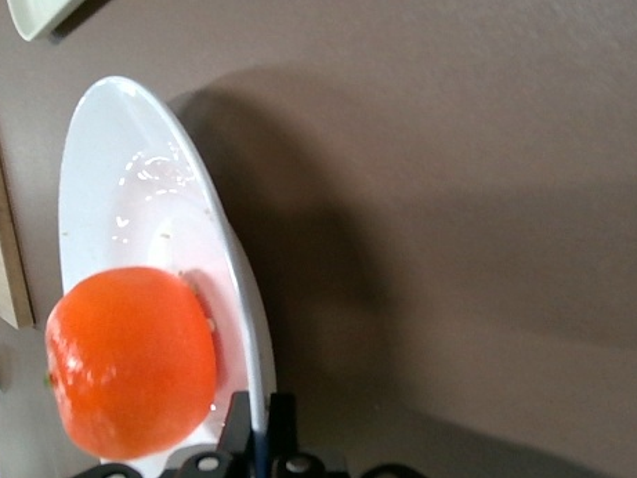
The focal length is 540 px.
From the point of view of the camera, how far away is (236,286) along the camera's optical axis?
5.54 inches

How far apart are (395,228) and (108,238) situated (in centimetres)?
16.7

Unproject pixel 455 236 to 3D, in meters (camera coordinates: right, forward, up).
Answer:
(0.035, 0.139, 0.001)

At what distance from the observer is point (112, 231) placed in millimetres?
259

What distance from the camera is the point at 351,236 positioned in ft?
0.549

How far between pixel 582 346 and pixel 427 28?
0.083 metres

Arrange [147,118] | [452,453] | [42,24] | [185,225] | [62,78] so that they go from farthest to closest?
[62,78] > [42,24] > [185,225] > [147,118] > [452,453]

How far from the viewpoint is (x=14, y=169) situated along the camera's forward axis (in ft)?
1.591

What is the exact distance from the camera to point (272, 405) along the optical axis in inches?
5.81

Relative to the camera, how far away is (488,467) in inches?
5.73

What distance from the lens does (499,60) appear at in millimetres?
121

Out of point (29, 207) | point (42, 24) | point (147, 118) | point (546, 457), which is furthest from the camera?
point (29, 207)

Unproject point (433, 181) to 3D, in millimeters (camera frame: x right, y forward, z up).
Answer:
(30, 141, 15)

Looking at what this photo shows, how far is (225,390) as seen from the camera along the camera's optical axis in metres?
0.210

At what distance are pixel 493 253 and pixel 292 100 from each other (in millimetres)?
84

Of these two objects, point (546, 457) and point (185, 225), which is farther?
point (185, 225)

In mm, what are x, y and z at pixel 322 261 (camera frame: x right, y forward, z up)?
(1, 179, -8)

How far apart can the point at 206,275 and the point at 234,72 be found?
0.081 meters

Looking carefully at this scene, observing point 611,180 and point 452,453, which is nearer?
point 611,180

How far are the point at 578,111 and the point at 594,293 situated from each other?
0.039m

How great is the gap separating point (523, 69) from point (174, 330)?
14.4 centimetres

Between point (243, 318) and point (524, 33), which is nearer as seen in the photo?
point (524, 33)

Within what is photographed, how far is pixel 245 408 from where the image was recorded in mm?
147
